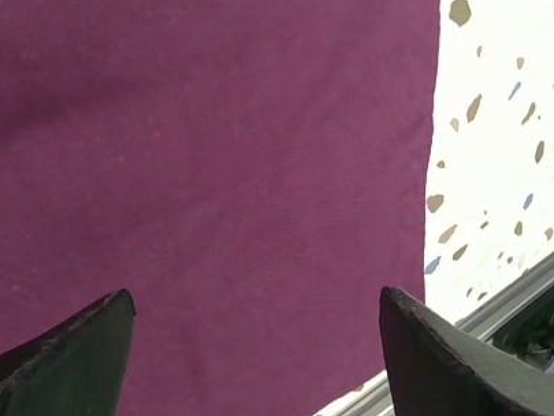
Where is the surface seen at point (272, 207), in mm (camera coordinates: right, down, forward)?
(-2, 0, 282)

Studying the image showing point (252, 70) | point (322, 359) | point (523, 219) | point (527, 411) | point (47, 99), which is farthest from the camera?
point (523, 219)

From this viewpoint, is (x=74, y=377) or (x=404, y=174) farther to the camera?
(x=404, y=174)

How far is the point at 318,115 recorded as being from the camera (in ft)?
0.91

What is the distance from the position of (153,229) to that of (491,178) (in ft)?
0.90

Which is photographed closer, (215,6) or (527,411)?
(527,411)

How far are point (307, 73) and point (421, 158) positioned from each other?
115 mm

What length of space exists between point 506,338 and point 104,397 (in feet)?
1.60

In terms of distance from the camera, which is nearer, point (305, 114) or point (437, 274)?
point (305, 114)

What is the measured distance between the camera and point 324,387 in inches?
14.66

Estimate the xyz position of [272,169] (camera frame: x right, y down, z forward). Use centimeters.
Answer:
(-0.2, -2.0, 27.3)

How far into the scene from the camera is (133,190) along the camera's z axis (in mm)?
232

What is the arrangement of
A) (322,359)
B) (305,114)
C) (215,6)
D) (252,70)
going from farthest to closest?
1. (322,359)
2. (305,114)
3. (252,70)
4. (215,6)

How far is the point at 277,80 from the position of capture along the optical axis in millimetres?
253

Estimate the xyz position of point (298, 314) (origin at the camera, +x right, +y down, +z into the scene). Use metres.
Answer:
(0.013, 0.065, 0.328)

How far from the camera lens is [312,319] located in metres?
0.34

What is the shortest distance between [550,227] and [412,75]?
0.934 feet

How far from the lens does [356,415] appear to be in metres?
0.42

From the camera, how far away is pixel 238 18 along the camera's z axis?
0.754 ft

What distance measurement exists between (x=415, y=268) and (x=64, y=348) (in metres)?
0.31

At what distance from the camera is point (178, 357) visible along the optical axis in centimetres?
28.5

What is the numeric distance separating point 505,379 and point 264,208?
20.4cm

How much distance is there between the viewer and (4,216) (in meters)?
0.20
